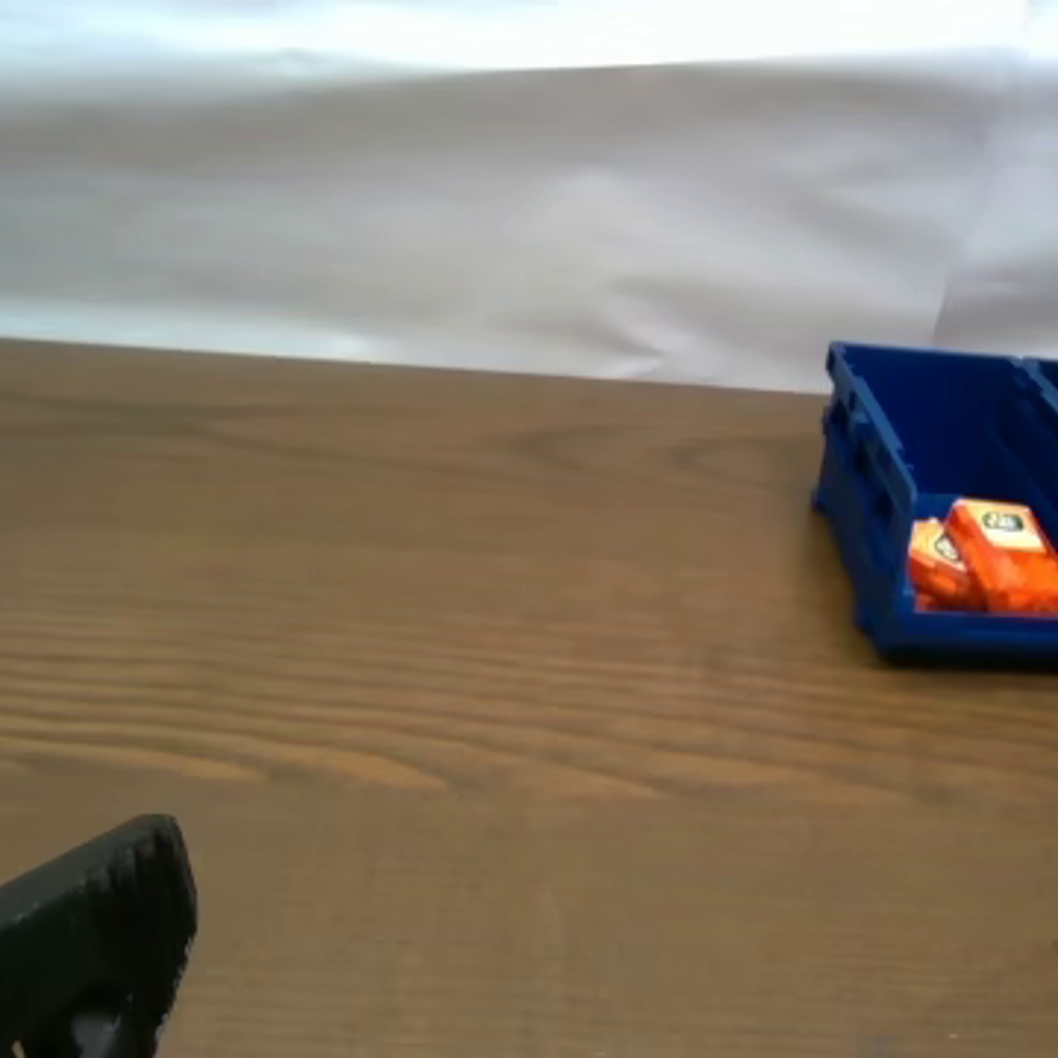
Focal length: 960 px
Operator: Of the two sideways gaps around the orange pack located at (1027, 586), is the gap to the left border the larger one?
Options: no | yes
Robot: yes
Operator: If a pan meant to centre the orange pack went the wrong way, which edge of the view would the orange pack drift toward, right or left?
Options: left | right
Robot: right
